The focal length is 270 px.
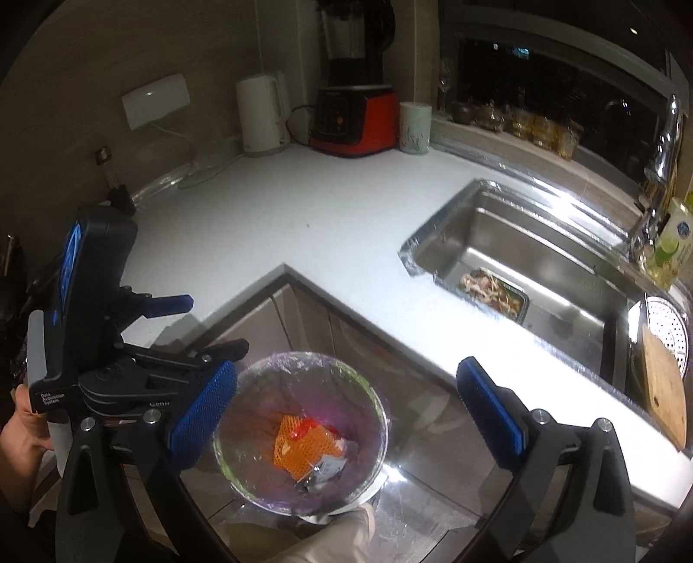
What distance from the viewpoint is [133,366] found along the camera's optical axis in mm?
112

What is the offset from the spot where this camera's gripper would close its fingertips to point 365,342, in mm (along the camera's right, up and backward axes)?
(25, -41, -226)

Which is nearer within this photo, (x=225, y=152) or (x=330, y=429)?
(x=330, y=429)

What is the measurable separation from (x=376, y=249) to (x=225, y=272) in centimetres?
21.6

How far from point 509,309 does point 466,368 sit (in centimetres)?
53.6

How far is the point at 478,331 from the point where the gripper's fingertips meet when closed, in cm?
20.3

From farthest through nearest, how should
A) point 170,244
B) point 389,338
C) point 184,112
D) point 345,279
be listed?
point 184,112 > point 170,244 > point 345,279 > point 389,338

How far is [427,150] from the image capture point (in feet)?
2.105

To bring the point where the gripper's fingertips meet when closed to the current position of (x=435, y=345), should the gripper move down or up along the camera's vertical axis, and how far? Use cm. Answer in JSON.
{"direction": "down", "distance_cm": 2.6}

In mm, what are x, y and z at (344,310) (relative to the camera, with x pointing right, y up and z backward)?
(-2, -30, -315)

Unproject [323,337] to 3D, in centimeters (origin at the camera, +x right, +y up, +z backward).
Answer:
(-3.8, -8.9, -45.3)

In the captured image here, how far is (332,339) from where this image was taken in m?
0.432

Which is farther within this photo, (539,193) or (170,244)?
(539,193)

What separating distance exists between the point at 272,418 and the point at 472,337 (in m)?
0.423

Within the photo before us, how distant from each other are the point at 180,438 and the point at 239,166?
0.760 meters

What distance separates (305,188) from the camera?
51.7 cm

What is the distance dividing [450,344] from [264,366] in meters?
0.295

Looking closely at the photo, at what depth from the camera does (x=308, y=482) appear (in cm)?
42.2

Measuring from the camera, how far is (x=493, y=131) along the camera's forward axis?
0.576 metres

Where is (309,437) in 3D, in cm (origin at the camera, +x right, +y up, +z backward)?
(-7.4, -31.0, -47.9)

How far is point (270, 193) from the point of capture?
0.515 metres

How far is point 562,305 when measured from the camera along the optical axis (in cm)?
50.6

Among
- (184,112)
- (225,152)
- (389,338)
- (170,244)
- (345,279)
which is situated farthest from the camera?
(225,152)

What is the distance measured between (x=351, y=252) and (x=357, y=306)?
94 mm

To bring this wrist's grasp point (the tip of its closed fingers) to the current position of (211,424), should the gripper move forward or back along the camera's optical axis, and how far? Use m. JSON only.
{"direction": "back", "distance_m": 0.046}

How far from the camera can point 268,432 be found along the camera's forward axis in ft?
1.591

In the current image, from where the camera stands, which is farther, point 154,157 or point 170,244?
point 154,157
